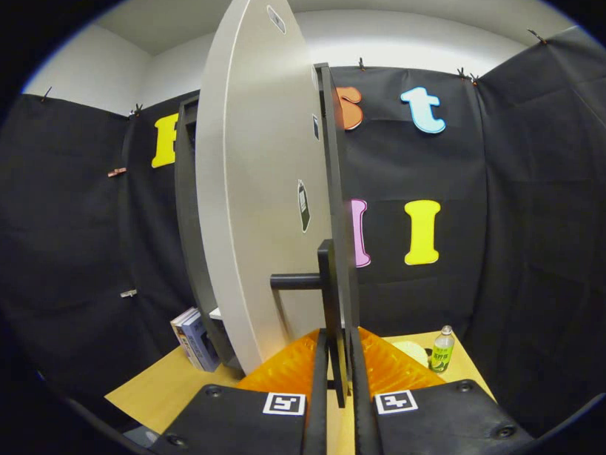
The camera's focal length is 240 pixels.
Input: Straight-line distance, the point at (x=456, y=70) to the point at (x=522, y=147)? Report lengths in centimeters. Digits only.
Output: 60.7
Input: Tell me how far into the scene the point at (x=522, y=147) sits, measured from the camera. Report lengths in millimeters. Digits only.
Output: 618
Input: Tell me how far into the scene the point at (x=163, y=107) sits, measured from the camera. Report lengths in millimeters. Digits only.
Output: 977
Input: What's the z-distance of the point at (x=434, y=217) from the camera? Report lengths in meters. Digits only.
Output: 0.898
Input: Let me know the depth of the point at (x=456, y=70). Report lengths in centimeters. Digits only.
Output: 79.7
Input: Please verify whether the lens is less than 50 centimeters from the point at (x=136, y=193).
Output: No.
